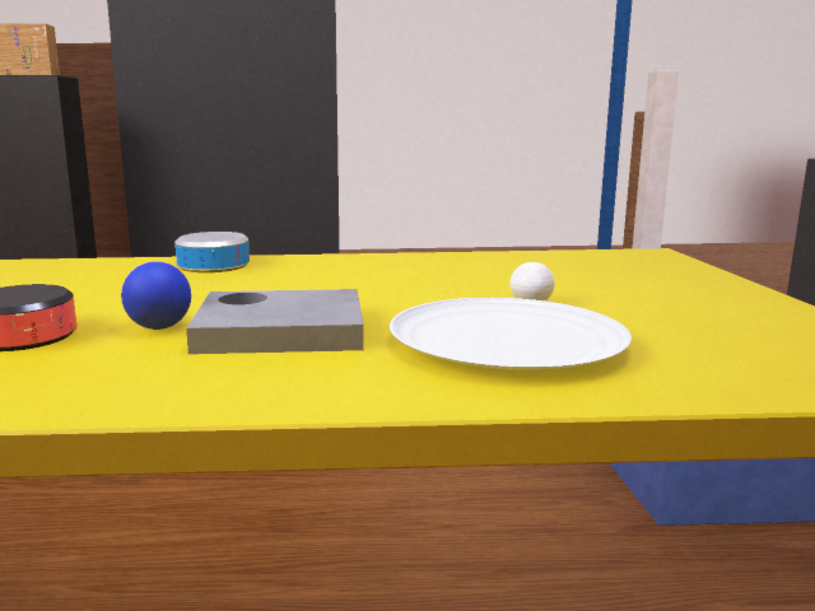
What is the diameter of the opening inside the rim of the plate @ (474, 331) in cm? 18 cm
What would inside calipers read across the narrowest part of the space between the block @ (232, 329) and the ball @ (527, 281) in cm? 14 cm
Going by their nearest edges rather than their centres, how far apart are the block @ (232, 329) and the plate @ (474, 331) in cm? 2 cm
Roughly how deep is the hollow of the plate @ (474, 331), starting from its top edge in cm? 1 cm
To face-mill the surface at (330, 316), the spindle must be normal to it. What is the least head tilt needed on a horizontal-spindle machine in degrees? 90 degrees
